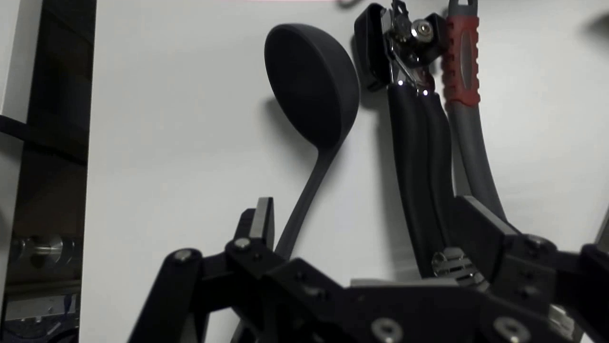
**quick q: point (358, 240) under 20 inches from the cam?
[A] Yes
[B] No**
A

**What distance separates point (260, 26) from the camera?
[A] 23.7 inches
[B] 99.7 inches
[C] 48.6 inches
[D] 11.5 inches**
D

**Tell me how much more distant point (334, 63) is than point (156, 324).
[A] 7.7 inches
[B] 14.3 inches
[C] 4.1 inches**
C

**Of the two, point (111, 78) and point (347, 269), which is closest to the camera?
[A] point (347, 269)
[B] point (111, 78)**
A

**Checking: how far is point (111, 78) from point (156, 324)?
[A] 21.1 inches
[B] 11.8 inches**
B

